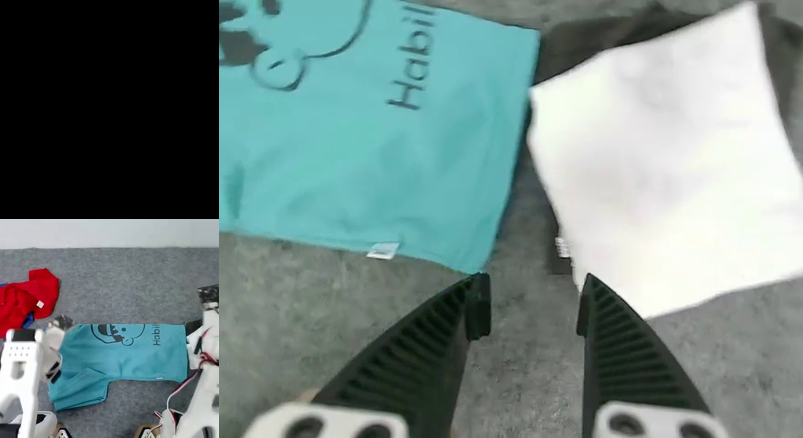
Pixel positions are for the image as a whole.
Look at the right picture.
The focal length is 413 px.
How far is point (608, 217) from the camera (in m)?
0.247
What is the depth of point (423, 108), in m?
0.258
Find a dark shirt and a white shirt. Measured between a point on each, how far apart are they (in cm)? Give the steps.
Dark shirt: at (584, 46), depth ~ 26.5 cm
White shirt: at (666, 174), depth ~ 25.3 cm
Gap in the image plane ~ 9.5 cm
Depth gap = 26.5 - 25.3 = 1.2 cm
Distance = sqrt(gap in the image plane**2 + depth gap**2) = sqrt(9.5**2 + 1.2**2) = 9.6 cm
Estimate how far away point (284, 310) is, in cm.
25.6
